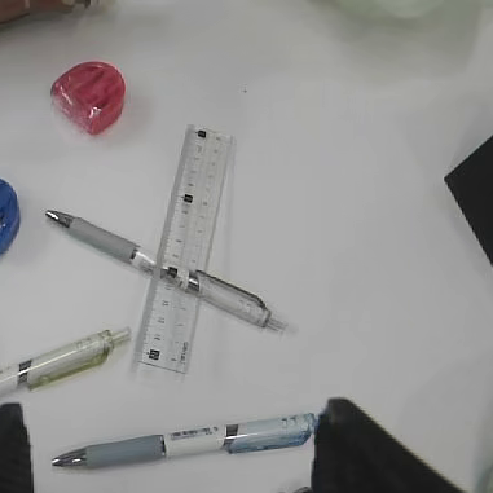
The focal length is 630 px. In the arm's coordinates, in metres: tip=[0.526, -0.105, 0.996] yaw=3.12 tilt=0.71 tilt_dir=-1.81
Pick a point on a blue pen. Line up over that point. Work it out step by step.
Blue pen: pixel (285, 432)
Spot straight below the gripper: (89, 443)
Gap right in the picture ≈ 0.103 m
Gap up in the picture ≈ 0.004 m
Picture right, in the arm's axes = (cos(yaw), sin(yaw)) = (cos(3.12), sin(3.12)) = (-1.000, 0.022)
Picture up, in the arm's axes = (-sin(yaw), cos(yaw)) = (-0.022, -1.000)
Move = gap right × picture right + gap up × picture up = 0.103 × (-1.000, 0.022) + 0.004 × (-0.022, -1.000) = (-0.103, -0.002) m
Goal = tip + move = (0.526, -0.105) + (-0.103, -0.002) = (0.423, -0.107) m
Length of the move = √((-0.103)² + (-0.002)²) = 0.103 m
Already lined up (within 0.02 m)? 0.103 ≥ 0.02, so no
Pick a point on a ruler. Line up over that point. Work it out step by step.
Ruler: pixel (170, 313)
Spot straight below the gripper: (89, 443)
Gap right in the picture ≈ 0.043 m
Gap up in the picture ≈ 0.070 m
Picture right, in the arm's axes = (cos(yaw), sin(yaw)) = (cos(3.12), sin(3.12)) = (-1.000, 0.022)
Picture up, in the arm's axes = (-sin(yaw), cos(yaw)) = (-0.022, -1.000)
Move = gap right × picture right + gap up × picture up = 0.043 × (-1.000, 0.022) + 0.070 × (-0.022, -1.000) = (-0.045, -0.069) m
Goal = tip + move = (0.526, -0.105) + (-0.045, -0.069) = (0.481, -0.174) m
Length of the move = √((-0.045)² + (-0.069)²) = 0.082 m
Already lined up (within 0.02 m)? 0.082 ≥ 0.02, so no
